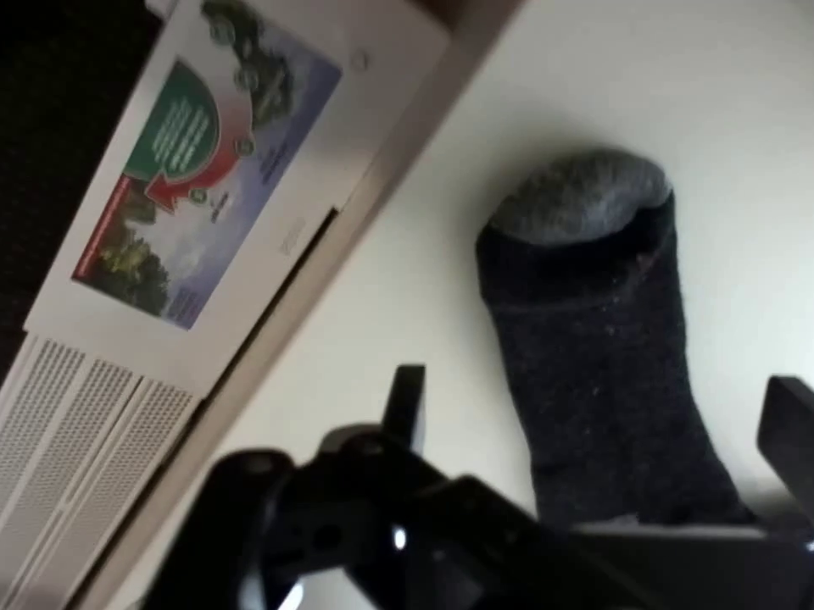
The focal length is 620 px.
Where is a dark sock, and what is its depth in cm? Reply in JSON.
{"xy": [604, 355], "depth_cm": 23.5}
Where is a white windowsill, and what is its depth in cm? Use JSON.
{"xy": [758, 212], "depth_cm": 22.5}
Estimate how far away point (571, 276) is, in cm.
20.3
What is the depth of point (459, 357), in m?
0.244
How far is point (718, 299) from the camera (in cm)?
24.5
